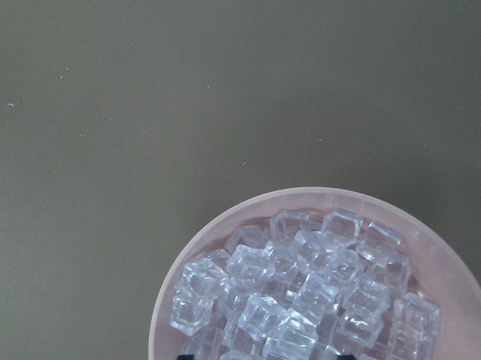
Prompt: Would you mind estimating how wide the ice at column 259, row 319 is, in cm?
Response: approx. 2.4cm

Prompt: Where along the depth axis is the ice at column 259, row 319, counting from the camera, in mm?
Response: approx. 232mm

